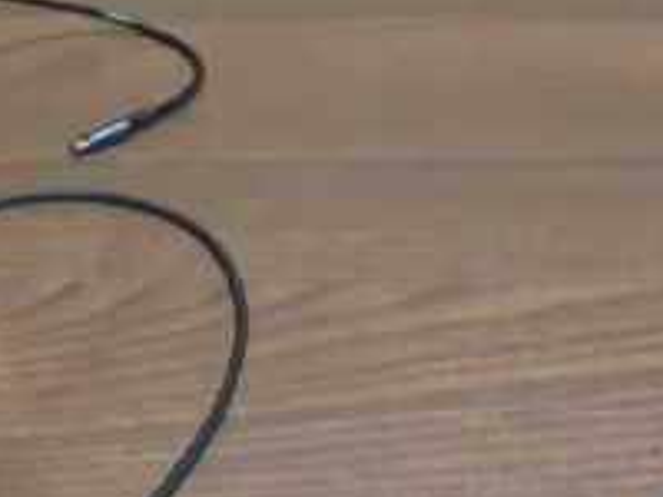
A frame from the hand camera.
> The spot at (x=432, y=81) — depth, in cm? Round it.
Depth: 55 centimeters.
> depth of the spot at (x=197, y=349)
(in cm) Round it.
37 centimeters, roughly.
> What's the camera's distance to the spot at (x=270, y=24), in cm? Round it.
60 centimeters or so.
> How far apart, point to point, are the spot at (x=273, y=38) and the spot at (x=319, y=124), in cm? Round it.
Estimated: 10 centimeters.
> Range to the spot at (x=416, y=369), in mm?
Looks like 372 millimeters.
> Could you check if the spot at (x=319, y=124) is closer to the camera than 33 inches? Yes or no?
yes
